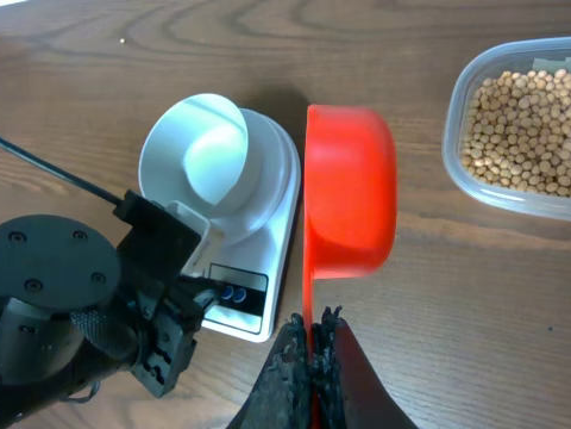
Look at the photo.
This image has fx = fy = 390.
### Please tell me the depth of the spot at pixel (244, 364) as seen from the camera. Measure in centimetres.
The depth is 36.9 cm.

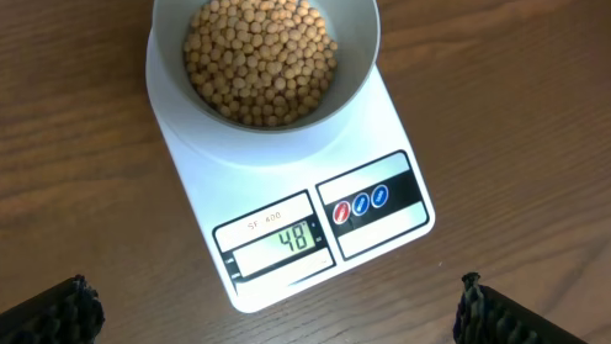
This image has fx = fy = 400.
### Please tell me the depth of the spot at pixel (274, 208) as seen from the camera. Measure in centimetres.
The depth is 26.1 cm.

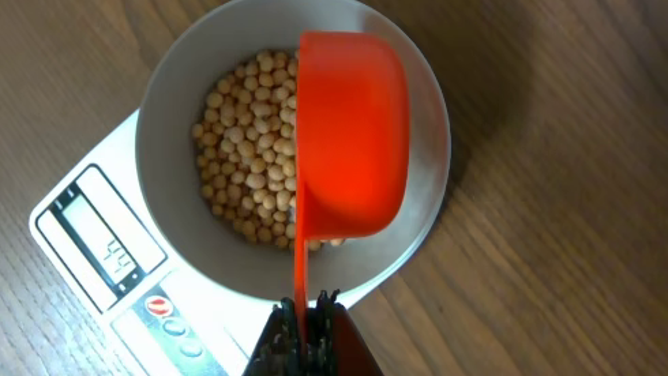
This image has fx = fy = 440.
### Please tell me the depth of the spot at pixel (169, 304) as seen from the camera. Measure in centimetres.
The depth is 23.2 cm.

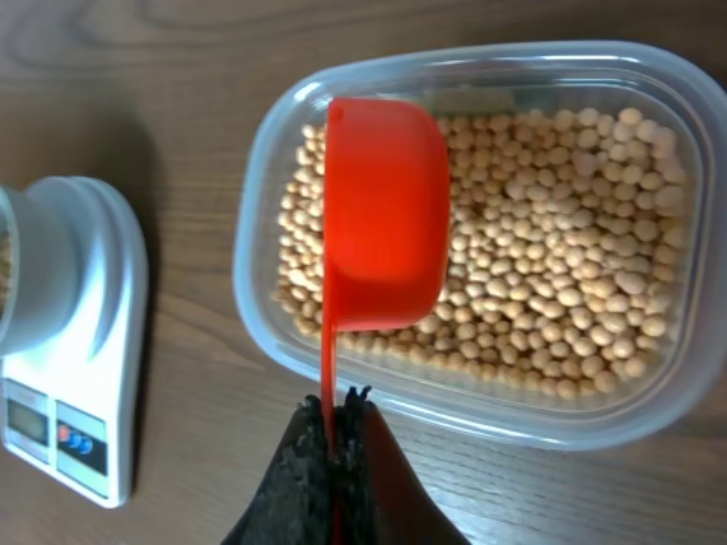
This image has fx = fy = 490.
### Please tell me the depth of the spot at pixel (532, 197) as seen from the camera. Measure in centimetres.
The depth is 17.2 cm.

